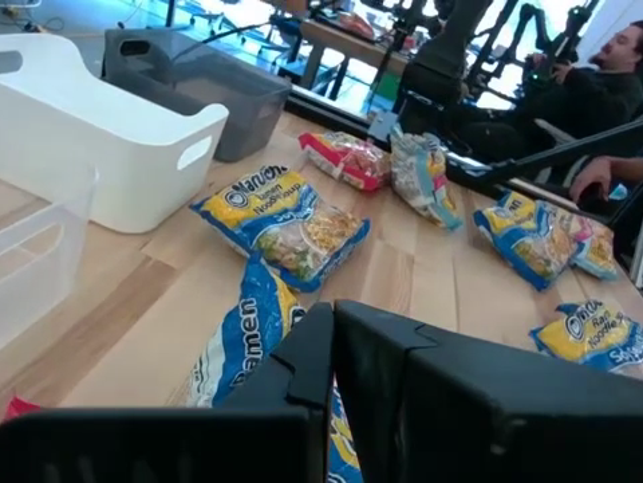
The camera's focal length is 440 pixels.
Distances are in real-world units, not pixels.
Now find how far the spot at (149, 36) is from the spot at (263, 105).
~209 millimeters
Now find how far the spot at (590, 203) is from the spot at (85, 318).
~789 millimeters
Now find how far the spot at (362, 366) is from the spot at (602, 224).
~732 millimeters
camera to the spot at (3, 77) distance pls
I'd say 362 millimeters.
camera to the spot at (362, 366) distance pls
The depth is 76 millimeters.
